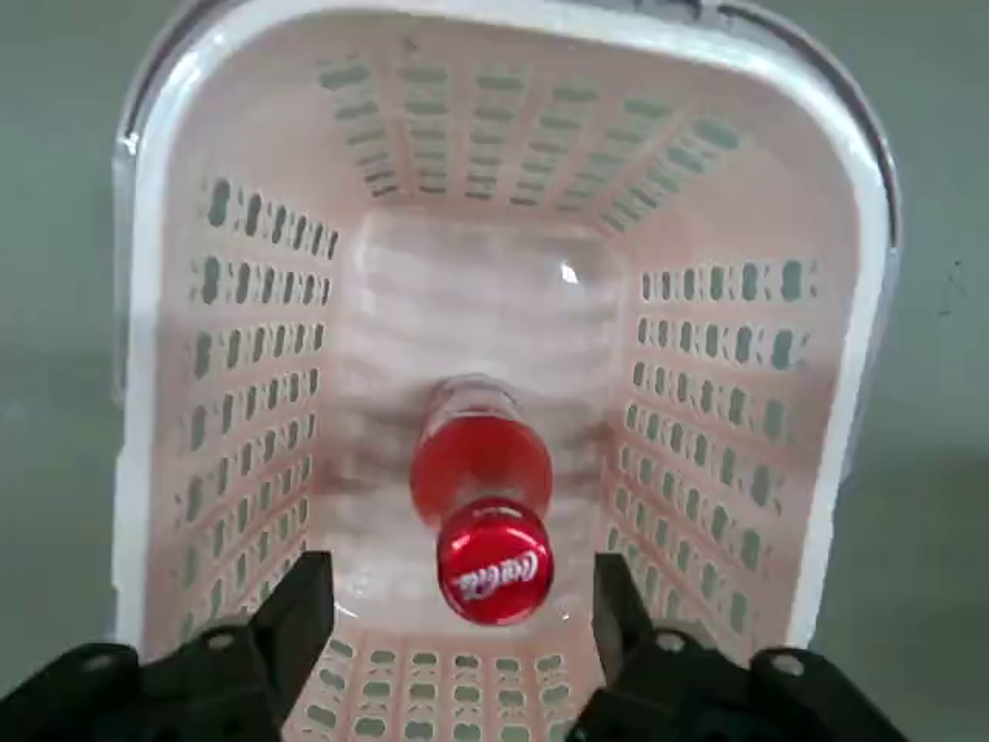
- Please tell me how far I should go up or down in the tool frame to center on the coca-cola bottle at (490, 560). Roughly is fine. Spell it out.
- up ten millimetres
- How much left-right adjustment before the fingers are lined up with the coca-cola bottle at (490, 560)? Roughly is fine. Spell it out.
- right seven millimetres
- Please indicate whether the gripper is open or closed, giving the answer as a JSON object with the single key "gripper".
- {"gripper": "open"}
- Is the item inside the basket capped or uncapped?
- Capped
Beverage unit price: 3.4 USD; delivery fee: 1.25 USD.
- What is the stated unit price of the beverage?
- 3.4 USD
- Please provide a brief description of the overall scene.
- The photograph looks down into a pale pink plastic basket with perforated sides, which rests on a grey-green surface. A Coca-Cola bottle with a red cap is inside the basket. Two black gripper fingers are visible at the lower edge of the view.
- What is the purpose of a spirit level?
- A spirit level is used to check whether a surface is horizontal or vertical.
